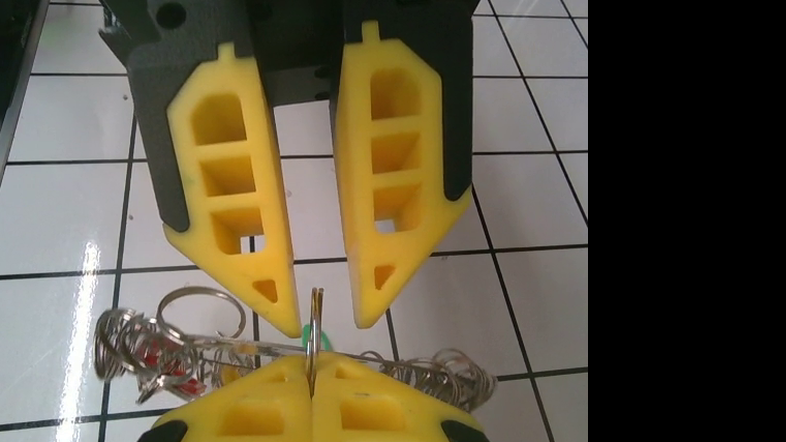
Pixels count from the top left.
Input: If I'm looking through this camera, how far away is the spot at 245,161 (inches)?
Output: Approximately 4 in.
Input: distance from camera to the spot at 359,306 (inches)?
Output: Approximately 4 in.
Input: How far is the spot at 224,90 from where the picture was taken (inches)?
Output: Approximately 3 in.
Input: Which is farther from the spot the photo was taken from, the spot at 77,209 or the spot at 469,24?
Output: The spot at 77,209.
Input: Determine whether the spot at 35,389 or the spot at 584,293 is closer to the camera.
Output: The spot at 35,389.
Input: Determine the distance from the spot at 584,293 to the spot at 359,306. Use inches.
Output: Approximately 13 in.
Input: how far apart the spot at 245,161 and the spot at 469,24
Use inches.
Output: Approximately 2 in.
